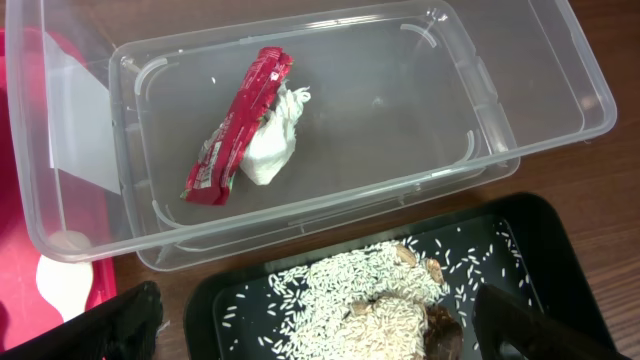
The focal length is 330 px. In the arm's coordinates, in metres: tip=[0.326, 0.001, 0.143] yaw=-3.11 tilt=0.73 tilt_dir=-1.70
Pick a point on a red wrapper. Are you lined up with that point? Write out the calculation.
Red wrapper: pixel (210, 180)
Where the gripper would land, going straight down: (287, 284)
Offset right in the picture ≈ -0.054 m
Offset up in the picture ≈ 0.064 m
Picture right, in the arm's axes = (cos(yaw), sin(yaw)) = (cos(-3.11), sin(-3.11)) = (-1.000, -0.032)
Picture up, in the arm's axes = (-sin(yaw), cos(yaw)) = (0.032, -1.000)
Move = offset right · picture right + offset up · picture up = -0.054 · (-1.000, -0.032) + 0.064 · (0.032, -1.000) = (0.056, -0.062) m
Target = tip + move = (0.326, 0.001) + (0.056, -0.062) = (0.382, -0.061) m
Length of the move = √(0.056² + (-0.062)²) = 0.084 m
Lined up (within 0.02 m)? 0.084 ≥ 0.02, so no
